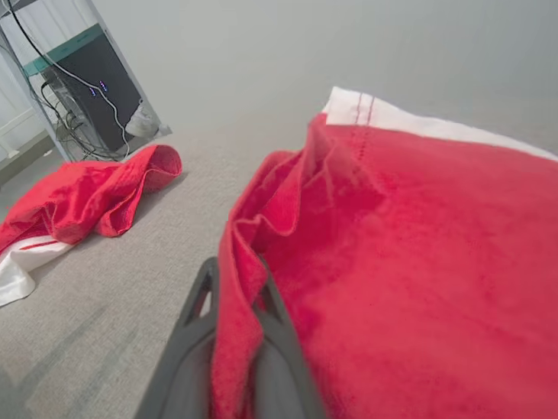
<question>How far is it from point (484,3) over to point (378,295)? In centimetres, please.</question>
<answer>54.0 cm.</answer>
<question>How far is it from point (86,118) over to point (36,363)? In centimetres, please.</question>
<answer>173.4 cm.</answer>
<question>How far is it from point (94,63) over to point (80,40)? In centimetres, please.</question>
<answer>10.7 cm.</answer>
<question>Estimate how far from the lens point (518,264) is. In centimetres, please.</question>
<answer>13.9 cm.</answer>
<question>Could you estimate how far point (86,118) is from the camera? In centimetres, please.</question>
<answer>172.2 cm.</answer>
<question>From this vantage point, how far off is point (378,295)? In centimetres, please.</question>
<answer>13.9 cm.</answer>
